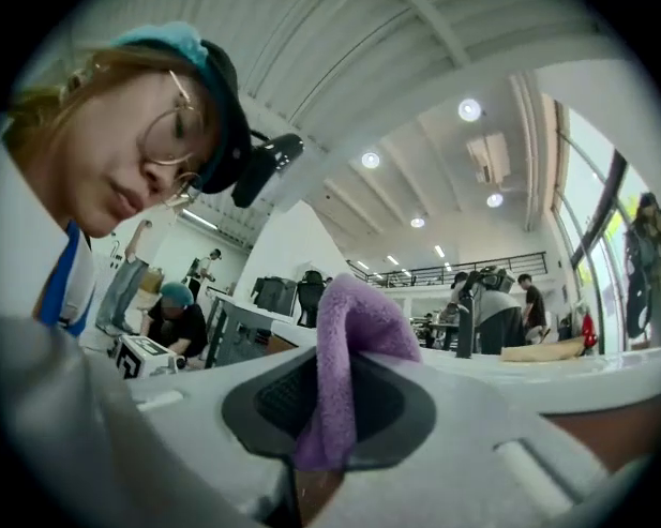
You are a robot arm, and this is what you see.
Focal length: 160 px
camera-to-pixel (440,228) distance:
6.47 meters
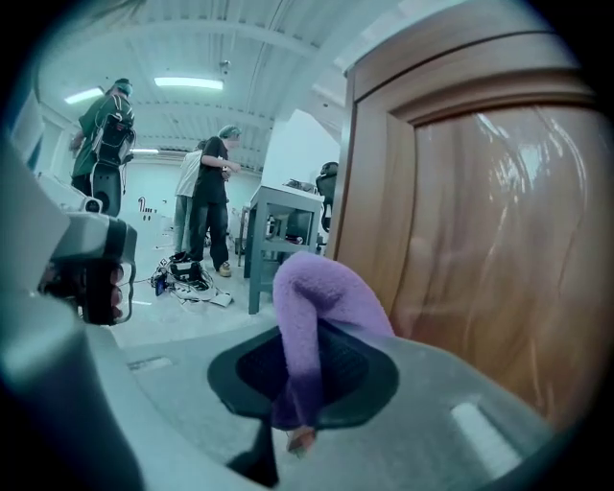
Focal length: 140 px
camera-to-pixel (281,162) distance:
2.72 meters
